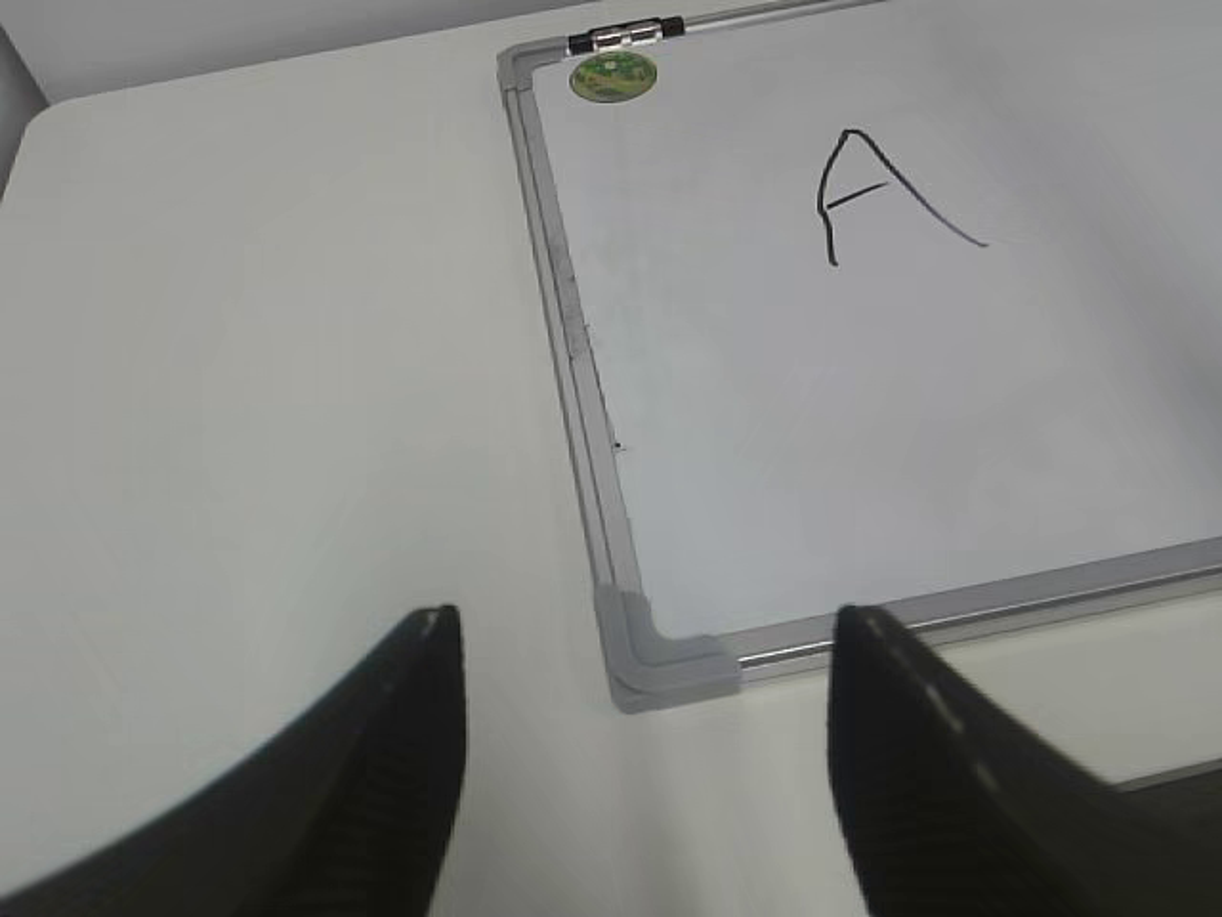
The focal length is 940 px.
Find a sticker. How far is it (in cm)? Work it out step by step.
Position in the image: (617, 75)
Endpoints: (571, 77), (655, 77)
Apparent size = 655 - 571 = 84 px
True size: about 5.3 cm
Depth = focal length * true size / apparent size = 940 * 5.3 / 84 = 59.3 cm
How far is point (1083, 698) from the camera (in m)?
0.338
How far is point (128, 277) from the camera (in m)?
0.523
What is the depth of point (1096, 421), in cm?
40.2
